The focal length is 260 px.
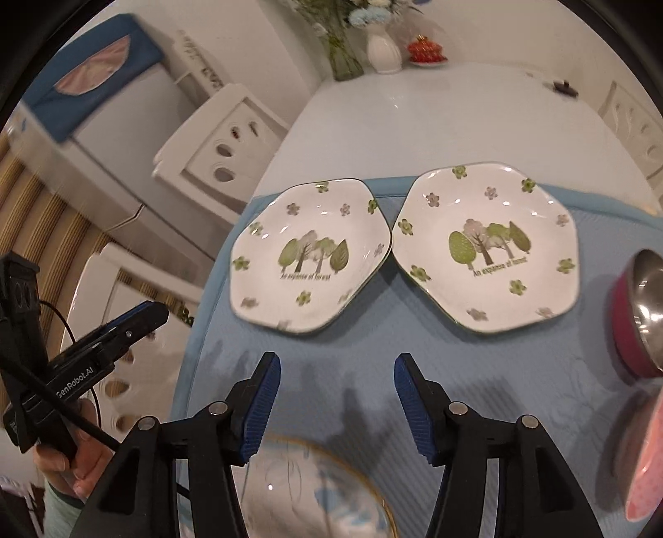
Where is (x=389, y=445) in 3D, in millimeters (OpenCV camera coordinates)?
(46, 122, 178)

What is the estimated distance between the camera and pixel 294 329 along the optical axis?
0.211m

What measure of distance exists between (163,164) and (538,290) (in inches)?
21.20

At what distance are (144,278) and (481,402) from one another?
1.539ft

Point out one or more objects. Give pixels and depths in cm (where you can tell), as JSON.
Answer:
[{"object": "pink bowl", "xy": [646, 467]}, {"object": "gold-rimmed blue-flower plate", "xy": [314, 492], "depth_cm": 17.1}]

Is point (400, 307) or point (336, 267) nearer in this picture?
point (400, 307)

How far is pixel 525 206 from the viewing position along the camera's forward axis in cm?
19.9

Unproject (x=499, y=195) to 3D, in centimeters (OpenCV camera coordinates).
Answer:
(17.8, -10.6, 21.9)

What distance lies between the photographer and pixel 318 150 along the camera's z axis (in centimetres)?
39.3

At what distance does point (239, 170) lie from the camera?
465 mm

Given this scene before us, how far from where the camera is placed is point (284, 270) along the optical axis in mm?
284

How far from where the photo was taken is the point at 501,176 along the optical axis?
0.211 metres

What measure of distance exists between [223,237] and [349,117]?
79.5 cm

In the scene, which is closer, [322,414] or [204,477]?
[204,477]

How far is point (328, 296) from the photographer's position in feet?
0.799

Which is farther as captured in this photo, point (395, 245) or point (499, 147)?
point (499, 147)

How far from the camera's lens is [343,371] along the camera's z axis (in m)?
0.218

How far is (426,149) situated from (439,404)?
348 millimetres
